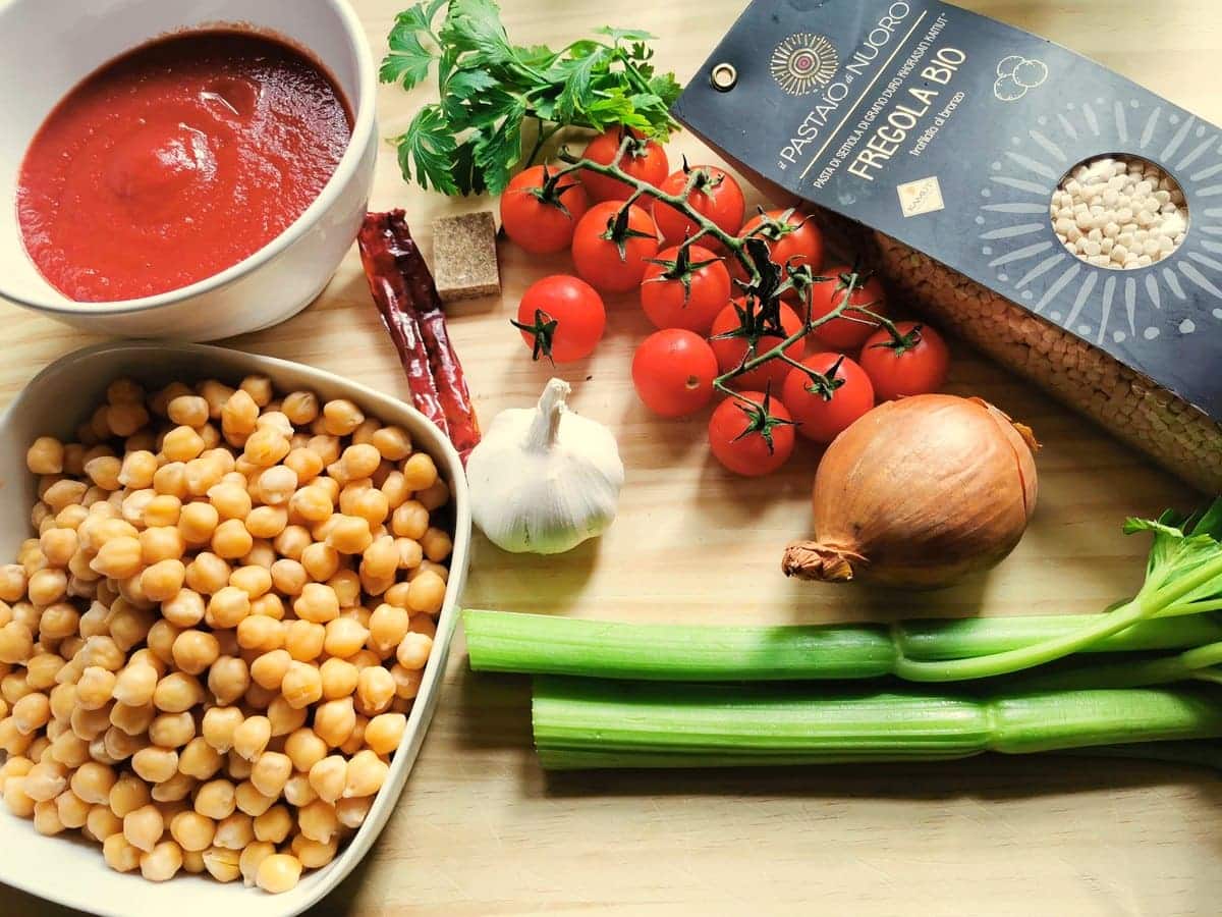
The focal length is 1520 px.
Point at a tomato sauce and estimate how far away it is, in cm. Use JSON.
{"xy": [176, 163], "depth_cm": 47.0}
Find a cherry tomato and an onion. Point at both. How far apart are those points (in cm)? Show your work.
Cherry tomato: pixel (826, 397), depth: about 47.7 cm
Onion: pixel (918, 495), depth: about 45.3 cm
Difference in the image plane: about 3.9 cm
Depth difference = 47.7 - 45.3 = 2.4 cm
Total distance = sqrt(difference in the image plane^2 + depth difference^2) = sqrt(3.9^2 + 2.4^2) = 4.6 cm
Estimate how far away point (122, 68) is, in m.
0.49
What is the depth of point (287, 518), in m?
0.47
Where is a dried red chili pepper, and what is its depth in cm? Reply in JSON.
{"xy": [417, 325], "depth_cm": 51.3}
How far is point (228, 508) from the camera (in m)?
0.46
